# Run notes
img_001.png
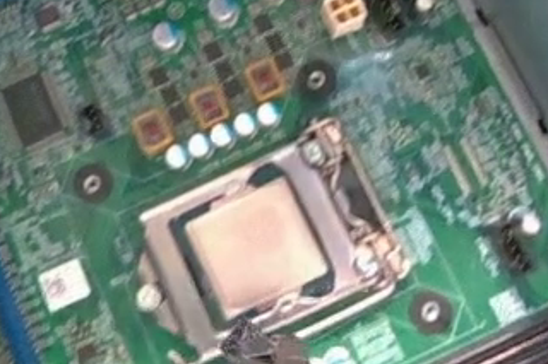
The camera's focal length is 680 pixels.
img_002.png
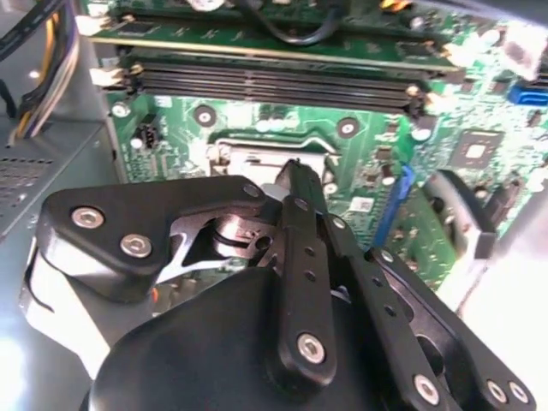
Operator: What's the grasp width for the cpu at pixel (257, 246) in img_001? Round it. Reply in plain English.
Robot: 3cm or so.
